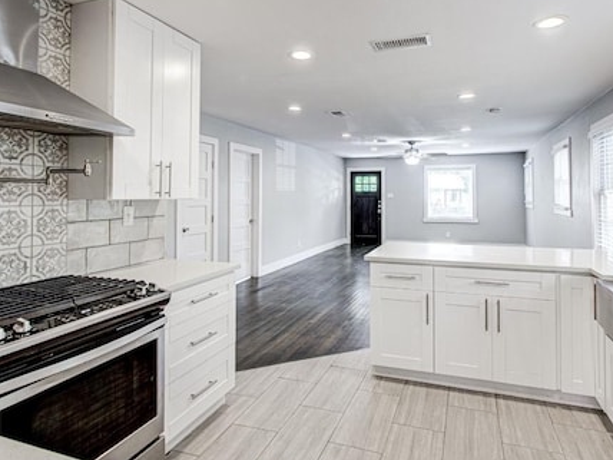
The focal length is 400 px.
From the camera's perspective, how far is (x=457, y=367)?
2.71 metres

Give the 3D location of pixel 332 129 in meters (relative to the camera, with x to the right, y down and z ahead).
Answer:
(0.43, -1.57, 6.23)

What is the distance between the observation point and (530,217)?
8247mm

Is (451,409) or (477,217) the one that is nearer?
(451,409)

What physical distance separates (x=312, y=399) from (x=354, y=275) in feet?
13.1

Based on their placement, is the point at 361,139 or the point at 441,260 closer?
the point at 441,260

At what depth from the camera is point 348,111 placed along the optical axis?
4.89m

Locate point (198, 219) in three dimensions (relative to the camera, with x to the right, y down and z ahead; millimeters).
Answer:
(-1341, -132, 5227)

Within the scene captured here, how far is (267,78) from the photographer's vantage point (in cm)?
360

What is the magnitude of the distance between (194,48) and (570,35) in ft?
8.23

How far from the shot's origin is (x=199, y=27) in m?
2.58

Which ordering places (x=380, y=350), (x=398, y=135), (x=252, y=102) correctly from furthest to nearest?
(x=398, y=135), (x=252, y=102), (x=380, y=350)

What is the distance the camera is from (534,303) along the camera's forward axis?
8.11 ft

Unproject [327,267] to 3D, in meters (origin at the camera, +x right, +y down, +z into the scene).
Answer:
(0.41, 0.68, 7.42)

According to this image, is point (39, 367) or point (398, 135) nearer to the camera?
point (39, 367)

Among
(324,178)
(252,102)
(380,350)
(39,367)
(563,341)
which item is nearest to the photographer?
(39,367)

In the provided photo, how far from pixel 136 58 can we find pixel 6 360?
5.57 feet

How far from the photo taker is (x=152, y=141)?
2.48 meters

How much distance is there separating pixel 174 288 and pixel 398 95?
308 centimetres

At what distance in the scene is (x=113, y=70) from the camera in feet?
7.33

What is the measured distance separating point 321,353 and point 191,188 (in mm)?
1747

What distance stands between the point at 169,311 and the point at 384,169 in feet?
29.6

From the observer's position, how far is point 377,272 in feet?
9.58
